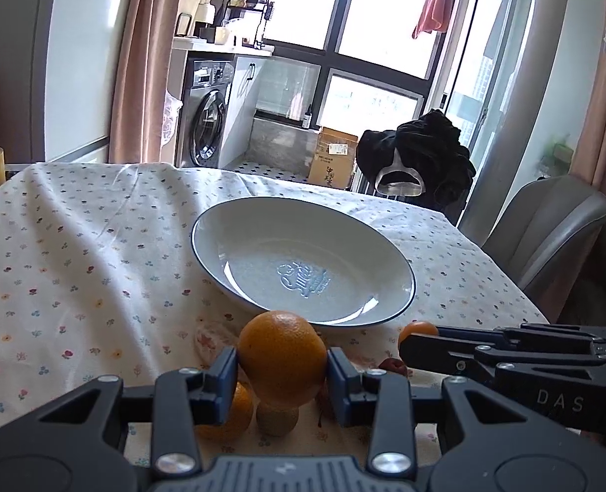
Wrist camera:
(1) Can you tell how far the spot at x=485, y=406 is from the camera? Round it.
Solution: 8 cm.
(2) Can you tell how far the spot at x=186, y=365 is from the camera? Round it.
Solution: 23 cm.
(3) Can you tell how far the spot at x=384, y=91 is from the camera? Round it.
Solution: 266 cm.
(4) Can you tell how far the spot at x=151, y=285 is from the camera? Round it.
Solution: 29 cm.
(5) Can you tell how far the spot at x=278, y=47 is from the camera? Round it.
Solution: 257 cm.
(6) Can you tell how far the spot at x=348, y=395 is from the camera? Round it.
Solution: 10 cm.
